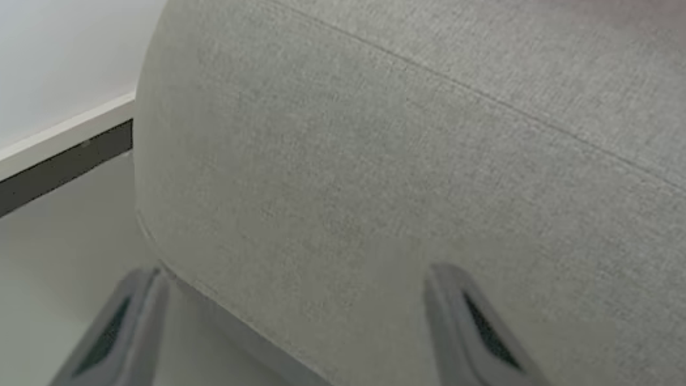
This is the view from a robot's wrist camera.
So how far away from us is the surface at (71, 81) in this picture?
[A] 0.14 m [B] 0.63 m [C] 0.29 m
B
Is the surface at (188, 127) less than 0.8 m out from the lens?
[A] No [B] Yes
B
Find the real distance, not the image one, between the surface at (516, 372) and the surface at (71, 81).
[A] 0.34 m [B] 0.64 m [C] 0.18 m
B
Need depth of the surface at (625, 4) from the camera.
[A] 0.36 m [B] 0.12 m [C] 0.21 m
A
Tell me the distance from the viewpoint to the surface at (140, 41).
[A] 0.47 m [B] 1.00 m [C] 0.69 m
C
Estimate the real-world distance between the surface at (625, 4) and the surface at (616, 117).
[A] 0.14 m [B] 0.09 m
B
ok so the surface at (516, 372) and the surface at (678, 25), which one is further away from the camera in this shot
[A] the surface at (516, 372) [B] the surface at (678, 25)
B
